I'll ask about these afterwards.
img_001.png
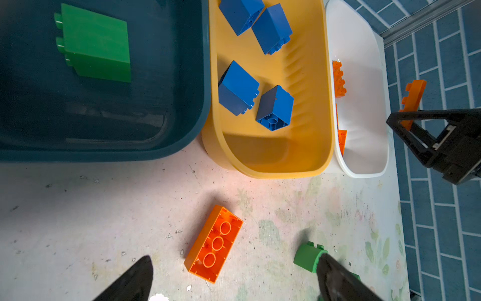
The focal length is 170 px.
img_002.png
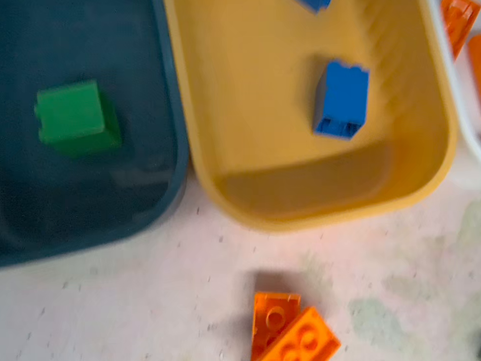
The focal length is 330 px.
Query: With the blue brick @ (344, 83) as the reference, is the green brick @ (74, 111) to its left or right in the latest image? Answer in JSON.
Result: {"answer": "left"}
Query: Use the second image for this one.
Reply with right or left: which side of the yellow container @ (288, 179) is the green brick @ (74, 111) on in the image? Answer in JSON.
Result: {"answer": "left"}
